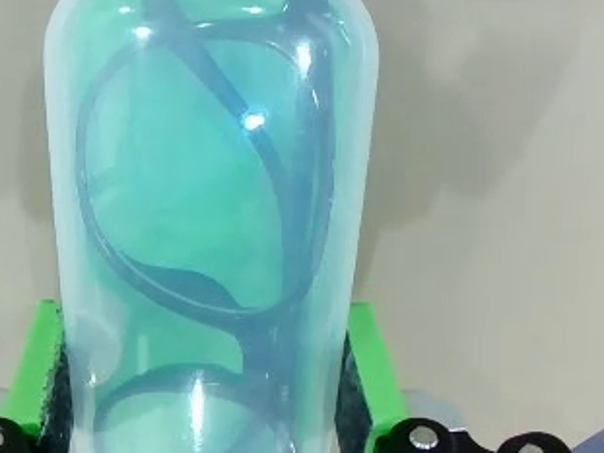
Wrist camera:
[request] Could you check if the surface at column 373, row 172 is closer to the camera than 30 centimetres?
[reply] Yep.
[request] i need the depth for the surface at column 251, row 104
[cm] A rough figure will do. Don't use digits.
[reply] Twelve centimetres.
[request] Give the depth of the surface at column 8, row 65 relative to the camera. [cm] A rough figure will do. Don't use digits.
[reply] Fourteen centimetres.
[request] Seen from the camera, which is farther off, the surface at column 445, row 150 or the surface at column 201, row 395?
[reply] The surface at column 445, row 150.
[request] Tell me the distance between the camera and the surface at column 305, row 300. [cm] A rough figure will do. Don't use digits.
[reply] Thirteen centimetres.
